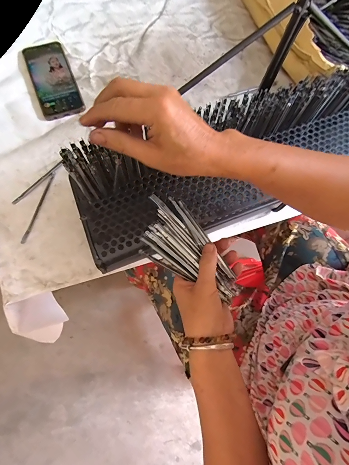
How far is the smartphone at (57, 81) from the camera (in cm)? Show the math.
Opposite edges: (41, 44), (66, 116)
True size across the line of sight ≈ 14.5 cm
Size in pixels = sqrt((66 - 41)^2 + (116 - 44)^2) = 76 px
Focal length ≈ 250 px
Distance from the camera = focal length * true size / size in pixels = 250 * 14.5 / 76 = 47.7 cm
